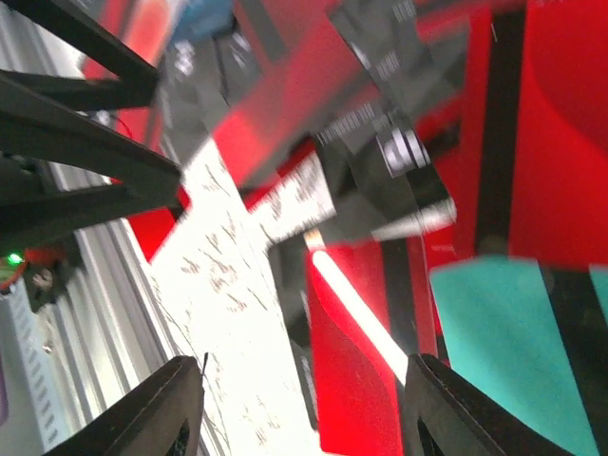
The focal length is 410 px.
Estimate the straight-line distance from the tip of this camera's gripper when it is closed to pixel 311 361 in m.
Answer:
0.09

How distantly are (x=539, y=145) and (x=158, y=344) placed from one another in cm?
21.8

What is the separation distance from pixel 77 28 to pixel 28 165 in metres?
0.25

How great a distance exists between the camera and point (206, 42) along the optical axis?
23.6 cm

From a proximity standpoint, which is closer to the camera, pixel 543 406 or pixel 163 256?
pixel 543 406

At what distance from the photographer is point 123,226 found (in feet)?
0.89

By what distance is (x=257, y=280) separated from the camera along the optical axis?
19.9cm

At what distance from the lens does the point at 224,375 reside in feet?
0.67

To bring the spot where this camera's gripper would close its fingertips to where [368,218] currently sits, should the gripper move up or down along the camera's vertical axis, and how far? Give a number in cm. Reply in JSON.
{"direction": "up", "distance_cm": 3.9}

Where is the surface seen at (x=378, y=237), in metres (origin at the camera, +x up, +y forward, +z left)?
(-0.004, 0.163, -0.030)

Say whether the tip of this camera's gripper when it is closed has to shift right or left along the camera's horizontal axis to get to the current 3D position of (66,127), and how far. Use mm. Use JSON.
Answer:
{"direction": "left", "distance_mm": 60}

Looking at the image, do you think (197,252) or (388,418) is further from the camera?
(197,252)

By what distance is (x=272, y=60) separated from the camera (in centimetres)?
20.4

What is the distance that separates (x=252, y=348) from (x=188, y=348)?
0.05m

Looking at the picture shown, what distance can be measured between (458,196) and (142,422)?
122mm

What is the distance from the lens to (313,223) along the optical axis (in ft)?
0.60

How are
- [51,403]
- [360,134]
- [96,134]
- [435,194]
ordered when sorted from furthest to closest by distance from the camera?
1. [51,403]
2. [360,134]
3. [435,194]
4. [96,134]

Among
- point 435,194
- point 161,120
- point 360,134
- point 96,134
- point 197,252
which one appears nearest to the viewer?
point 96,134

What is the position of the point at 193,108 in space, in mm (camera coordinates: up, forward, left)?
(70, 238, 65)

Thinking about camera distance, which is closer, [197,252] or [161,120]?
[197,252]

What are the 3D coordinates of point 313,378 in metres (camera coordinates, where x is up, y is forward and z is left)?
(-0.065, 0.175, -0.004)

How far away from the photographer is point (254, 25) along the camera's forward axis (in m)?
0.21

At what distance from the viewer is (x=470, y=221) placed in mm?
142

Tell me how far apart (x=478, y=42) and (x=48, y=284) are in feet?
1.05

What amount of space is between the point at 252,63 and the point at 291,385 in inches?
6.32

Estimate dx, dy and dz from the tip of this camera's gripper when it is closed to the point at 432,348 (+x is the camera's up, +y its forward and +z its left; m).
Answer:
(-0.009, 0.052, -0.045)

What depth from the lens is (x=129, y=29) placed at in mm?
287
